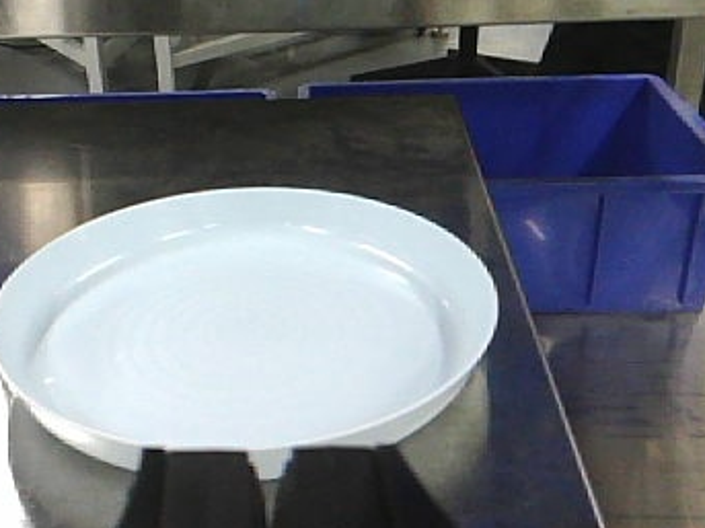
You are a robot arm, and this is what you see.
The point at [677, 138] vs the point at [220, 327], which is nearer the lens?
point at [220, 327]
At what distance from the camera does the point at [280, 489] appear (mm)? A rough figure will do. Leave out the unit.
103
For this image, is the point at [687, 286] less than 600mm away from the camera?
nope
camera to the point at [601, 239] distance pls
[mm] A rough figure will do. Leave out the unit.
1064
